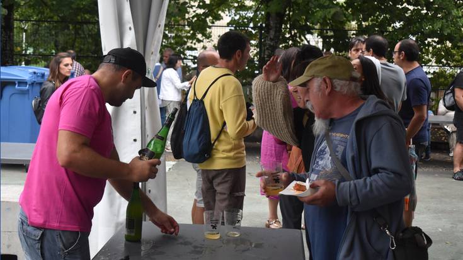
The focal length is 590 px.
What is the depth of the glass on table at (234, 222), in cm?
302.9
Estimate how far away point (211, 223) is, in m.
3.004
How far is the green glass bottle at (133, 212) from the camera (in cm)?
295.5
